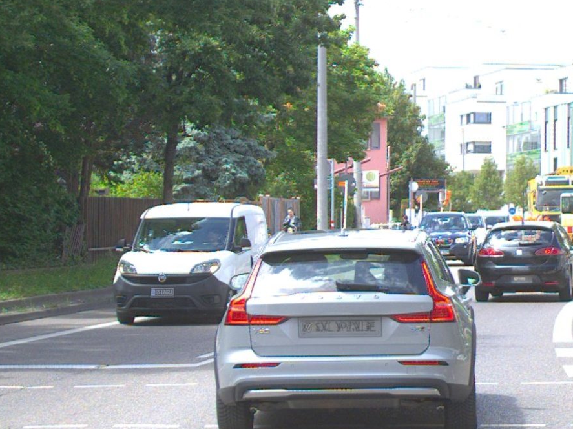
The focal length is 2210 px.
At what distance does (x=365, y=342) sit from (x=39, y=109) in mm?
36673

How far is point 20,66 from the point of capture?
4244 cm

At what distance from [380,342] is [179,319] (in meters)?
18.6

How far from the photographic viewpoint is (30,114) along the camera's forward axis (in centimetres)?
4745

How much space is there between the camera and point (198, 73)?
4989 cm

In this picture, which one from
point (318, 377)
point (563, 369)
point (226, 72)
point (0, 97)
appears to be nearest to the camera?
point (318, 377)

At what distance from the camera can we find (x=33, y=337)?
2905 cm

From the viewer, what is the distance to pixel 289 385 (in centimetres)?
1472

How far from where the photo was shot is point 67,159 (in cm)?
5288

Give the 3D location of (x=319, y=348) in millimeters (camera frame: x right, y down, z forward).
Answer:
(219, 888, 14769)

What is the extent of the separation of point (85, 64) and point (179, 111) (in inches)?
127

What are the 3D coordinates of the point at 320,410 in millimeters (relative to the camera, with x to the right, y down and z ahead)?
(234, 1324, 15023)

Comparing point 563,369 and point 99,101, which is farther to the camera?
point 99,101

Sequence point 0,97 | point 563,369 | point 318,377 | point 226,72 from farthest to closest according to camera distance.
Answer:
point 226,72 > point 0,97 > point 563,369 > point 318,377

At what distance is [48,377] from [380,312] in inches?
308

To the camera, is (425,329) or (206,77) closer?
(425,329)

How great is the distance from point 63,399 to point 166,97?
3125 centimetres

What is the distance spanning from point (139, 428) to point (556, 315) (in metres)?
17.5

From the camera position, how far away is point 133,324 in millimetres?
32422

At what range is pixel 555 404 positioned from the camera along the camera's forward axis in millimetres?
18315

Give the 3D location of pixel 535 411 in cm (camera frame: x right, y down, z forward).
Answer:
(199, 157, 1763)

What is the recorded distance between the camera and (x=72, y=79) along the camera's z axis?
50.4 metres
